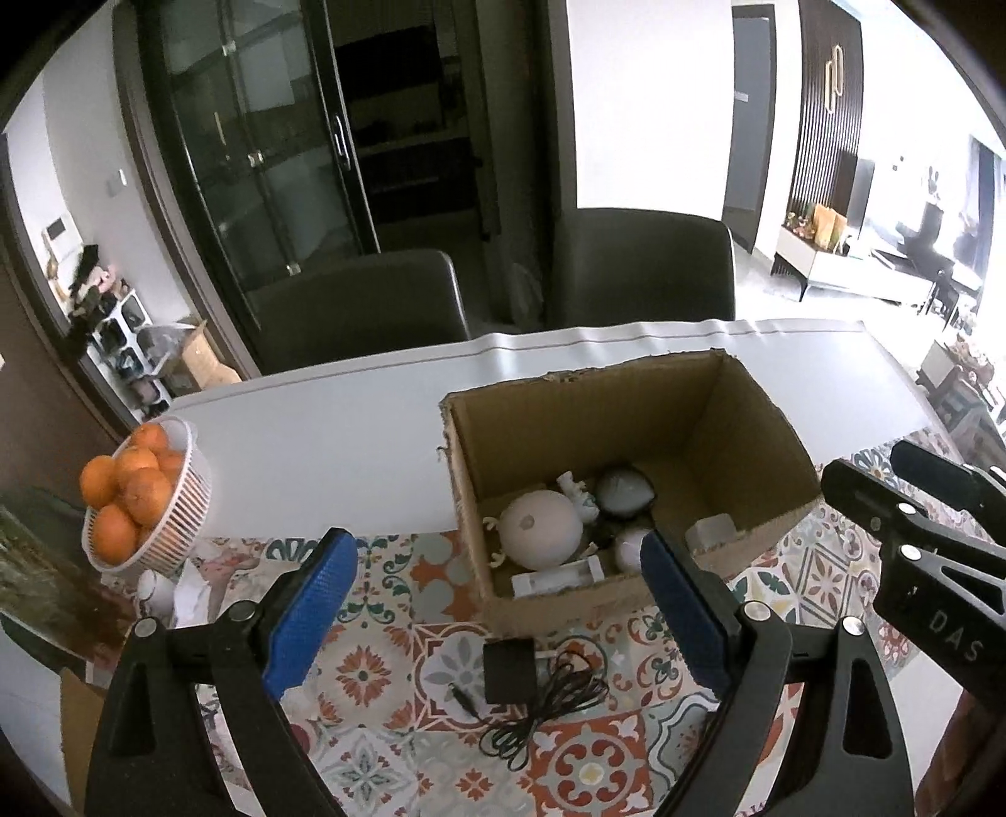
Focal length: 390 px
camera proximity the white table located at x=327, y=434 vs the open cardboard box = The open cardboard box.
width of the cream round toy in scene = 7 centimeters.
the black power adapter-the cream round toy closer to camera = The black power adapter.
